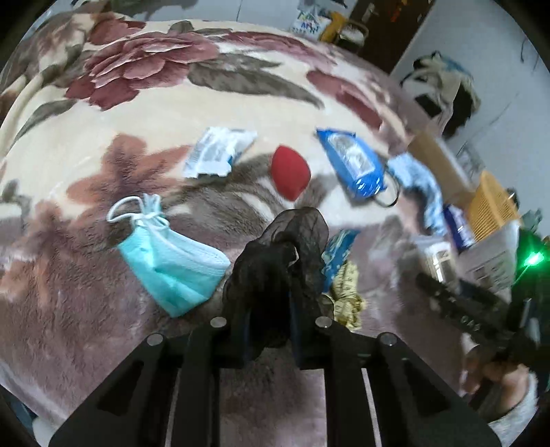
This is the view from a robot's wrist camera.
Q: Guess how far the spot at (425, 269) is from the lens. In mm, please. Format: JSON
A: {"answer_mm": 187}
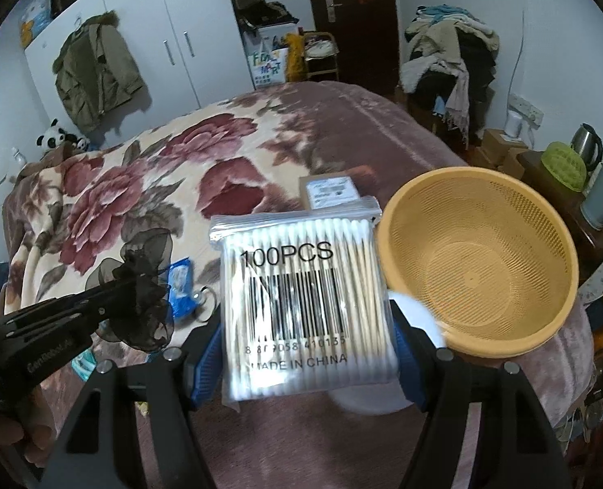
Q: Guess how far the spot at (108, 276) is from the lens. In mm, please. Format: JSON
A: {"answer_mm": 147}
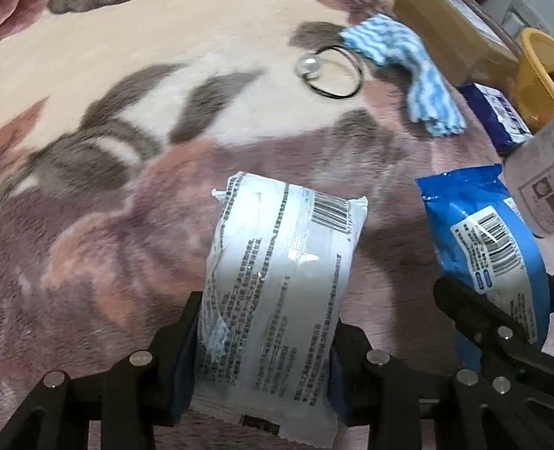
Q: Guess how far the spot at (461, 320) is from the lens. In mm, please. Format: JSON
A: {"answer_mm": 112}
